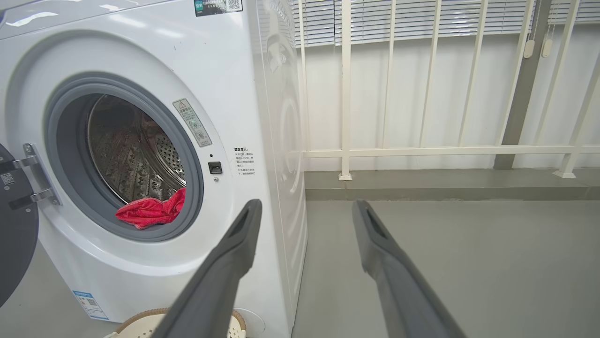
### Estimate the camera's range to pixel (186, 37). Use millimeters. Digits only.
309

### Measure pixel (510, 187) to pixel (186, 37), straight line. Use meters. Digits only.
1.335

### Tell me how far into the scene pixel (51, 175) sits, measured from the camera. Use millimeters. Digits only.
450

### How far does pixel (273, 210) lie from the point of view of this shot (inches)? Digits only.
15.9

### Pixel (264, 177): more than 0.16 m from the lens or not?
yep

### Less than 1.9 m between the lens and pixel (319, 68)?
yep

